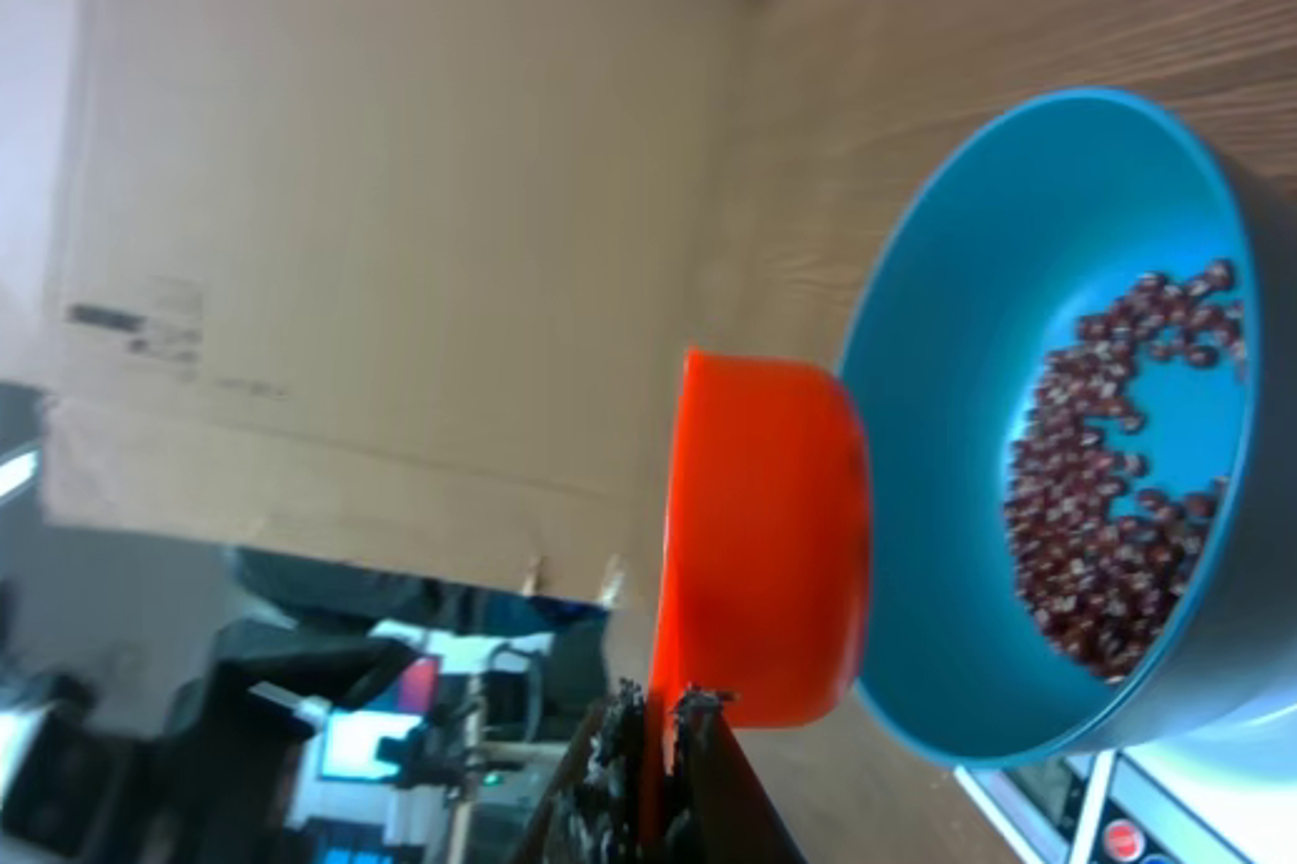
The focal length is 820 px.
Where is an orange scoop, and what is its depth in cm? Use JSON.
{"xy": [764, 562], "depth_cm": 11.4}
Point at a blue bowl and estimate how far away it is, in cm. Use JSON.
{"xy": [1087, 196], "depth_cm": 22.9}
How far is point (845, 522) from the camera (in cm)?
11.8
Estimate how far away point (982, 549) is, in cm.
27.5
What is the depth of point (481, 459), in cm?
103.3
